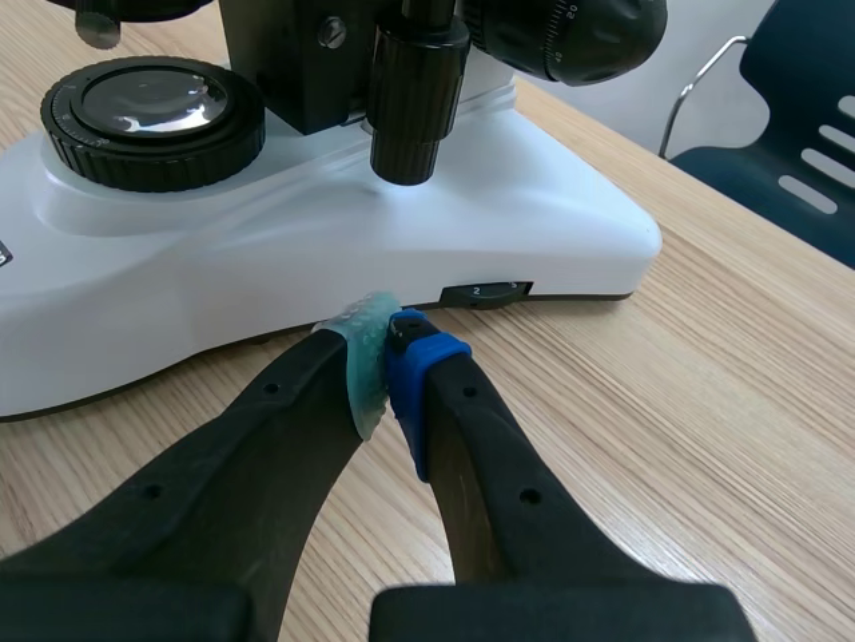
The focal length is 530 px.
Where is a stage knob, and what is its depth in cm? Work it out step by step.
Pixel: (408, 109)
Edge pixels: (369, 85), (458, 96)
Size in the image = √((458 − 369)² + (96 − 85)²) = 90 px
Actual size ≈ 2.5 cm
Depth = focal length × actual size / size in the image = 530 × 2.5 / 90 = 14.7 cm
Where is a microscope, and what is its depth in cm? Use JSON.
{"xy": [561, 216], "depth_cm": 22.7}
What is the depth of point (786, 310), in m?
0.288
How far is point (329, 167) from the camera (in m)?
0.187
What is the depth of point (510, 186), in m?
0.225
